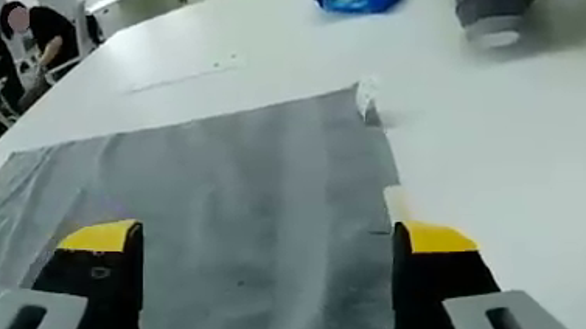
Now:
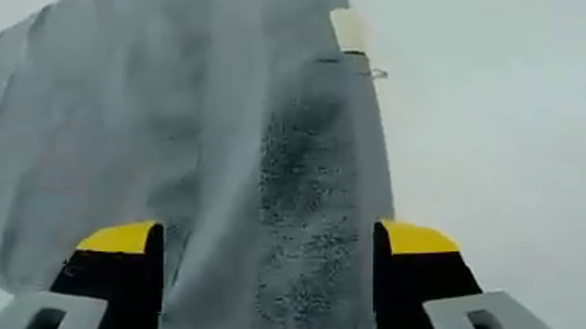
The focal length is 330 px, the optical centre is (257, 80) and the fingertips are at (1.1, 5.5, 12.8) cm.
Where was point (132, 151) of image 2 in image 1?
[208, 289]
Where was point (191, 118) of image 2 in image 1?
[263, 271]
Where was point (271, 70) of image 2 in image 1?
[332, 235]
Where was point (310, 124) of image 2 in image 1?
[363, 283]
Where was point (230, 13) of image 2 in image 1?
[297, 179]
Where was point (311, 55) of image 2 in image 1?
[366, 225]
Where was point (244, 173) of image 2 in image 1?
[307, 314]
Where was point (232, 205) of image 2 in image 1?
out of view
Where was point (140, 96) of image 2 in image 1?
[217, 245]
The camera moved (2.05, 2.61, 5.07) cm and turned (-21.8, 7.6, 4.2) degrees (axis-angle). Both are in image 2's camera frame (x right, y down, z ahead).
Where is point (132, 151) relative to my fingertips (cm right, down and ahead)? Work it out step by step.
Match in image 1: (208, 289)
Lens distortion: too large to triangulate
Depth ≈ 18.7 cm
Right of the camera ≈ -7.6 cm
Down from the camera ≈ 4.3 cm
From the fingertips = (right, down, depth) − fingertips = (-7.6, 4.3, 18.7) − (1.1, 5.5, 12.8) = (-8.7, -1.2, 5.9) cm
Between the fingers? no
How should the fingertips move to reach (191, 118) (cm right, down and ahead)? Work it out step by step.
Match in image 1: (263, 271)
Lens distortion: too large to triangulate
Depth ≈ 18.8 cm
Right of the camera = (x − centre x) × depth / focal length = (191 − 257) × 18.8 / 330 = -3.8 cm
Down from the camera = (y − centre y) × depth / focal length = (118 − 80) × 18.8 / 330 = 2.2 cm
From the fingertips = (right, down, depth) − fingertips = (-3.8, 2.2, 18.8) − (1.1, 5.5, 12.8) = (-4.9, -3.3, 6.0) cm
Between the fingers? no
